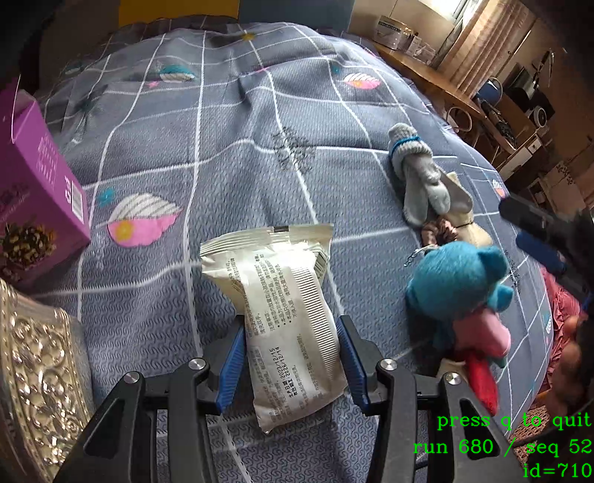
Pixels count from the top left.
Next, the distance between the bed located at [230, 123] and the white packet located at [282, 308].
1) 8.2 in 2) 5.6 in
1
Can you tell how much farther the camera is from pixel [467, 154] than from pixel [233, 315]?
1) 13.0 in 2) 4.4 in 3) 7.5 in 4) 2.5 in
3
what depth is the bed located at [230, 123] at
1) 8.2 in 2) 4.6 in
1
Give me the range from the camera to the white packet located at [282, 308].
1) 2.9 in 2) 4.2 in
2
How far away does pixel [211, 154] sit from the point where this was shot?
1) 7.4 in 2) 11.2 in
1
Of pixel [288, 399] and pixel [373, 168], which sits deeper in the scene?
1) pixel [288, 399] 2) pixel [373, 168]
2
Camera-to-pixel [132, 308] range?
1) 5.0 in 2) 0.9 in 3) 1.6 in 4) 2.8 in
1
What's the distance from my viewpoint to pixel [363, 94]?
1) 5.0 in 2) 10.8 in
2
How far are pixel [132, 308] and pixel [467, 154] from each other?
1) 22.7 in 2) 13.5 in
1
